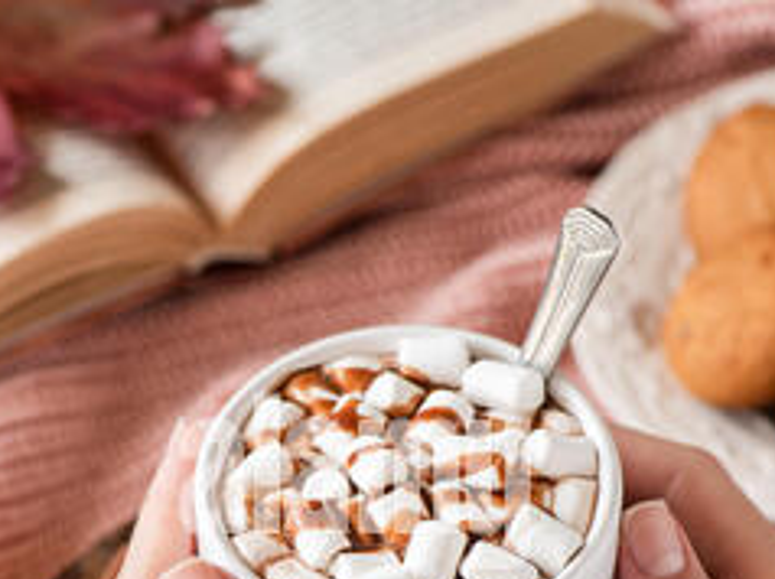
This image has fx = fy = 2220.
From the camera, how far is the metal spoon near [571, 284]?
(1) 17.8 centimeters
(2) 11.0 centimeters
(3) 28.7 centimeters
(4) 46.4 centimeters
4
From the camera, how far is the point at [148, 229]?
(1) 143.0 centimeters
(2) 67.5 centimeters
2
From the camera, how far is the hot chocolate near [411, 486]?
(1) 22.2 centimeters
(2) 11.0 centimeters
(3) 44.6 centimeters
3
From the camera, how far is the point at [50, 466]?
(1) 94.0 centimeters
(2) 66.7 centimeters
2
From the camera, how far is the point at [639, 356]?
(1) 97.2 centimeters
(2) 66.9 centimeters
2
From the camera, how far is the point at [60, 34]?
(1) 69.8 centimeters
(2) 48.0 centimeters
1
